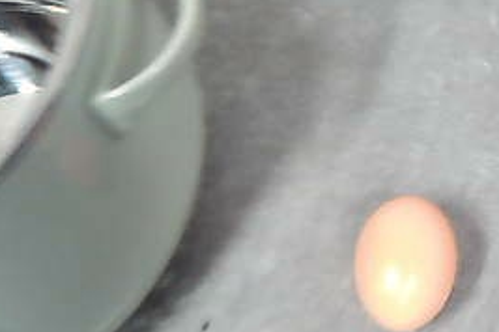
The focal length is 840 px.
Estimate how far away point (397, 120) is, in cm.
40.9
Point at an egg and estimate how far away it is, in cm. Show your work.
Position in the image: (406, 262)
Edges: (406, 196), (406, 331)
Apparent span = 331 - 196 = 135 px
Actual span ~ 5.6 cm
Distance from the camera = focal length * actual span / apparent span = 840 * 5.6 / 135 = 34.8 cm
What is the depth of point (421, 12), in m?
0.431
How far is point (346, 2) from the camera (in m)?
0.446
